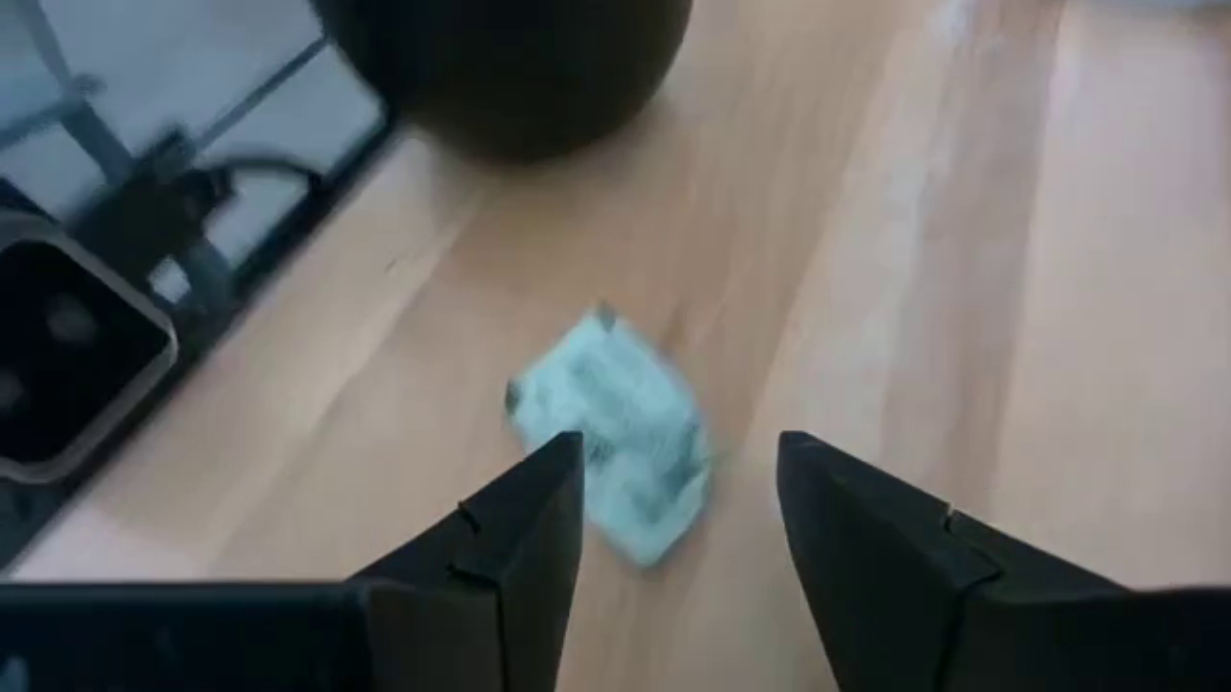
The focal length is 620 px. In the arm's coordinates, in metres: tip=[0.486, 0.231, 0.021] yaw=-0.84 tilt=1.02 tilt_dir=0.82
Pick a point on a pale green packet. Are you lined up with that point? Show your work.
Pale green packet: at (601, 387)
Spot straight below the gripper: (683, 483)
Gap right in the picture ≈ -0.016 m
Gap up in the picture ≈ 0.022 m
Picture right, in the arm's axes = (cos(yaw), sin(yaw)) = (cos(-0.84), sin(-0.84)) = (0.667, -0.745)
Picture up, in the arm's axes = (-sin(yaw), cos(yaw)) = (0.745, 0.667)
Move = gap right × picture right + gap up × picture up = -0.016 × (0.667, -0.745) + 0.022 × (0.745, 0.667) = (0.006, 0.027) m
Goal = tip + move = (0.486, 0.231) + (0.006, 0.027) = (0.492, 0.258) m
Length of the move = √(0.006² + 0.027²) = 0.028 m
Lined up (within 0.02 m)? 0.028 ≥ 0.02, so no
